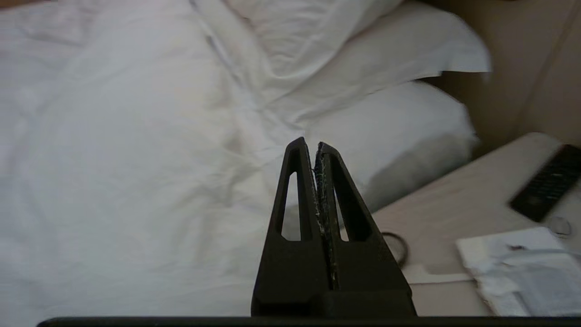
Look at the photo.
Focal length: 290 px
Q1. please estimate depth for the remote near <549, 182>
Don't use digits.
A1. forty-five centimetres

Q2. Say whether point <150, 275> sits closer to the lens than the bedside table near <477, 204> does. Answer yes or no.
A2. yes

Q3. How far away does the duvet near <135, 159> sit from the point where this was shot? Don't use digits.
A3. thirty-nine centimetres

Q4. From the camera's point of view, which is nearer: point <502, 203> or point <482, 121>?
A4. point <502, 203>

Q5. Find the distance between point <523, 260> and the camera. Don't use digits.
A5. thirty-seven centimetres

